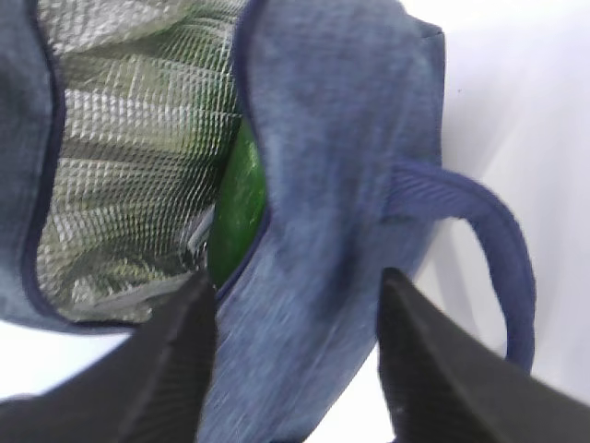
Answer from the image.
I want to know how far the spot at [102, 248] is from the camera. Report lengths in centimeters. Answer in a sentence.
It's about 24.1 centimeters away.

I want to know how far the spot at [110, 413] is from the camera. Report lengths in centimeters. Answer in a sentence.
It's about 6.2 centimeters away.

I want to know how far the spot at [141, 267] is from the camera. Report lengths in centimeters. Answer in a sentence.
It's about 26.1 centimeters away.

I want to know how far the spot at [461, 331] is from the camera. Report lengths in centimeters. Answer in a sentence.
It's about 8.5 centimeters away.

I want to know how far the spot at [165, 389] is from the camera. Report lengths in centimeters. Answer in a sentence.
It's about 7.9 centimeters away.

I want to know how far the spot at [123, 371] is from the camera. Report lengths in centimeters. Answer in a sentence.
It's about 7.4 centimeters away.

